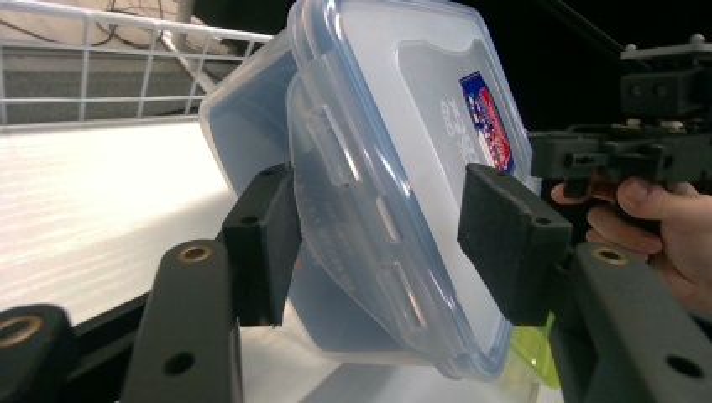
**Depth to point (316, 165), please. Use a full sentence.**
Point (316, 165) appears at a camera distance of 13.3 cm.

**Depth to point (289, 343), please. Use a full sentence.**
Point (289, 343) appears at a camera distance of 34.1 cm.

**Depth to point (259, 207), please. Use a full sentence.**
Point (259, 207) appears at a camera distance of 8.9 cm.

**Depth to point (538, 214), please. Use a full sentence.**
Point (538, 214) appears at a camera distance of 8.4 cm.

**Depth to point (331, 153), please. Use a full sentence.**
Point (331, 153) appears at a camera distance of 12.3 cm.

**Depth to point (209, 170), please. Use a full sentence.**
Point (209, 170) appears at a camera distance of 46.2 cm.

